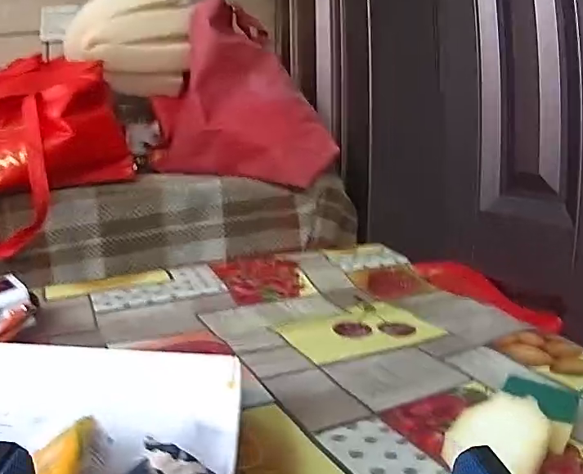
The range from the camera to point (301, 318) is 20.3 in.
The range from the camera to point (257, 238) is 31.9 in.
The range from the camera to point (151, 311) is 20.7 in.
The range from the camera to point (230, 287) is 23.2 in.
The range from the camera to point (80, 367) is 12.4 in.
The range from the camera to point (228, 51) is 30.8 in.
